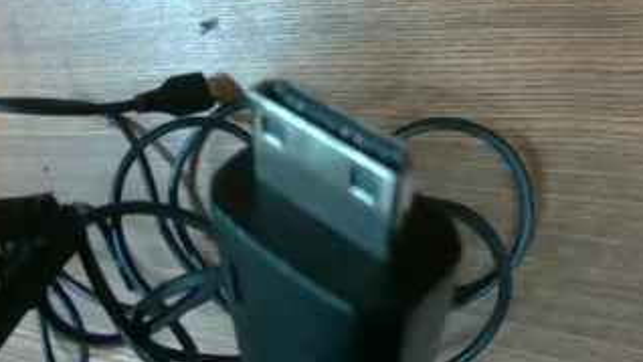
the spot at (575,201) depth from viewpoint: 28.7 centimetres
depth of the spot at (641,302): 28.2 centimetres
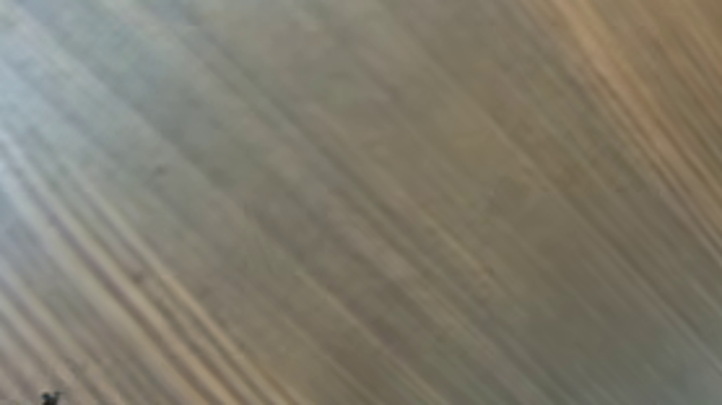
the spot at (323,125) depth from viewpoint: 23.2 centimetres
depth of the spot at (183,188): 23.9 centimetres
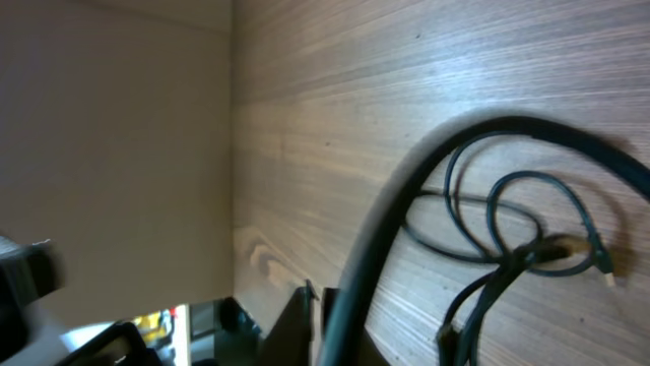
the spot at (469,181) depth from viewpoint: 32.2 centimetres
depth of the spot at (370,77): 41.9 centimetres
